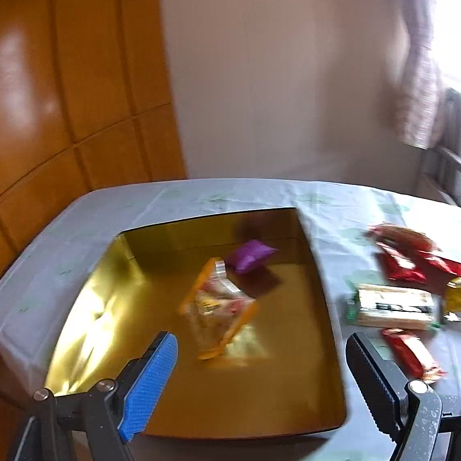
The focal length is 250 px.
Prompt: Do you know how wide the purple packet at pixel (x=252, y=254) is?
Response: roughly 4.8 centimeters

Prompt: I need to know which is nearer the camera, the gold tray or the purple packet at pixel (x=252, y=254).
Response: It looks like the gold tray is nearer.

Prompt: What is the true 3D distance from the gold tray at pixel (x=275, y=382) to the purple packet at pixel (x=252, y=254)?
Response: roughly 15.1 centimeters

